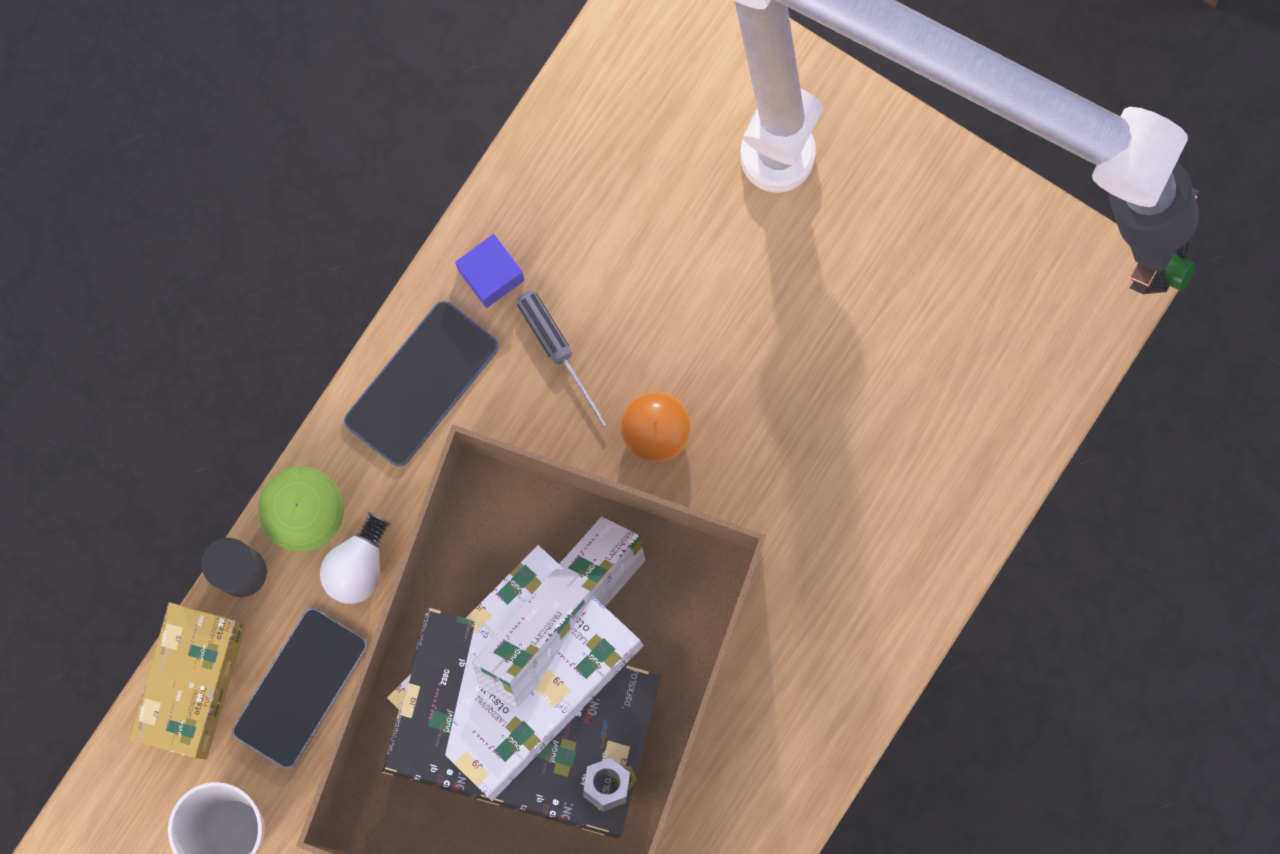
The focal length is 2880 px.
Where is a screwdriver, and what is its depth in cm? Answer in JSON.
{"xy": [550, 338], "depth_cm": 270.3}
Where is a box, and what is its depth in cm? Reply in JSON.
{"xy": [557, 610], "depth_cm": 258.9}
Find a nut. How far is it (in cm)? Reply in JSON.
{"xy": [606, 770], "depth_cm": 258.0}
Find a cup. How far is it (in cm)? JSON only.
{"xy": [215, 822], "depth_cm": 266.0}
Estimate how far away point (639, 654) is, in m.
2.680
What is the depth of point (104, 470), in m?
3.350
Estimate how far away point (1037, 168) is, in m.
3.391
